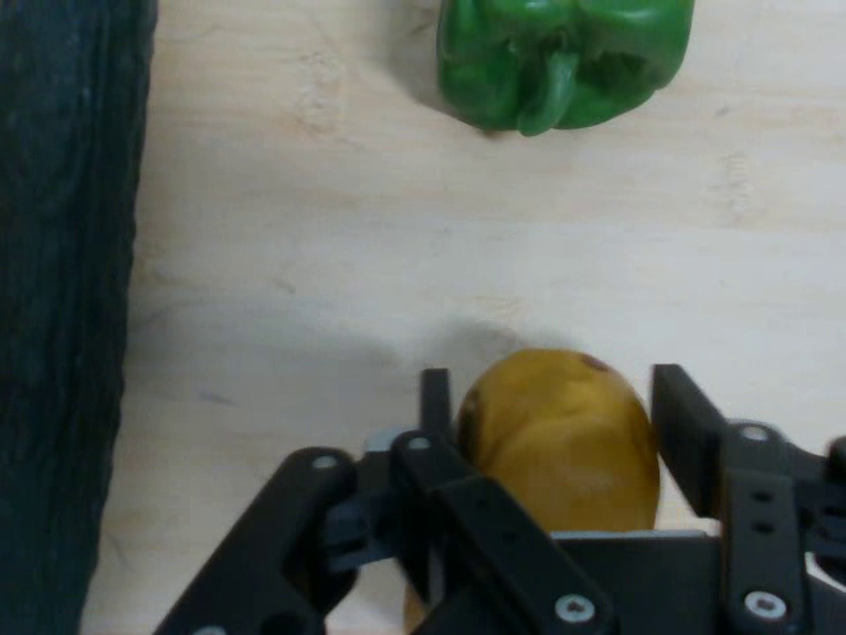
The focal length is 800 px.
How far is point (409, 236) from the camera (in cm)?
23.4
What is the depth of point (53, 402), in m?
0.19
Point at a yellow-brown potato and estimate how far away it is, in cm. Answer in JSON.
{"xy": [553, 423], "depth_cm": 16.7}
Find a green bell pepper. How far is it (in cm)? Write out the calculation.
Pixel: (530, 66)
Edges: (439, 68), (678, 68)
Span in the image = 678 − 439 = 239 px
Physical span ≈ 6.0 cm
Distance from the camera = focal length × physical span ÷ span in the image = 800 × 6.0 ÷ 239 = 20.1 cm
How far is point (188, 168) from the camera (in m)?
0.23
